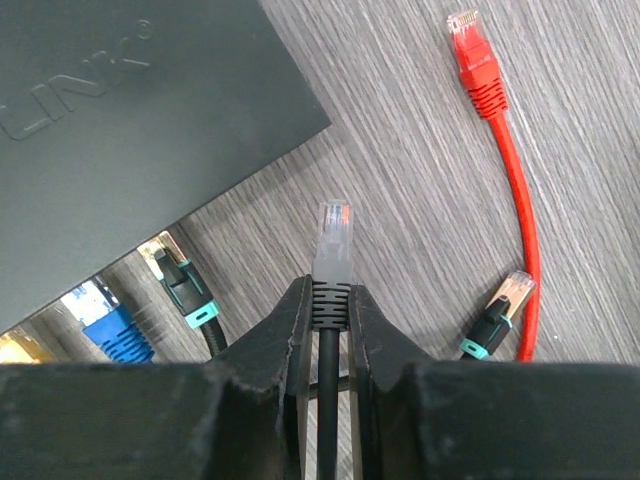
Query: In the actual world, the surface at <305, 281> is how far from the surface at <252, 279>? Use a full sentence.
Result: The straight-line distance between the surface at <305, 281> and the surface at <252, 279> is 3.9 cm.
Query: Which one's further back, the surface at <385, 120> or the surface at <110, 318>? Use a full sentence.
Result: Checking the surface at <385, 120> against the surface at <110, 318>, the farther from the camera turns out to be the surface at <385, 120>.
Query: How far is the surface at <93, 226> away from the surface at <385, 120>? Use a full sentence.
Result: The straight-line distance between the surface at <93, 226> and the surface at <385, 120> is 11.5 cm.
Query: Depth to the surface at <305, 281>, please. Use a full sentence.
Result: The surface at <305, 281> has a depth from the camera of 14.0 cm.
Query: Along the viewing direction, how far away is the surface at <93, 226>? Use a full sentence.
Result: The camera sees the surface at <93, 226> at a depth of 13.6 cm.
